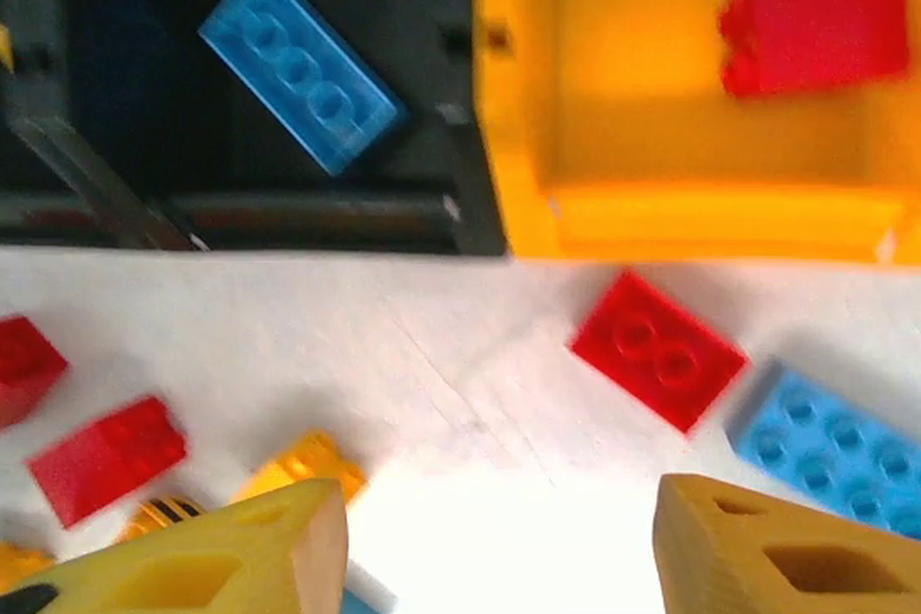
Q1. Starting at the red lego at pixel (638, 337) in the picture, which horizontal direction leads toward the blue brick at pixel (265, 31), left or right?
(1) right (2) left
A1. 2

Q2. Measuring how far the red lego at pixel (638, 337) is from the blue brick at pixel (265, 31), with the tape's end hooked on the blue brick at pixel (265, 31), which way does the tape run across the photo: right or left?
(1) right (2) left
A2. 1

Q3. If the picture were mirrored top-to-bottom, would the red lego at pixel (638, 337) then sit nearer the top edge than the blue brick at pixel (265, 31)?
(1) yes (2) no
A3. 1

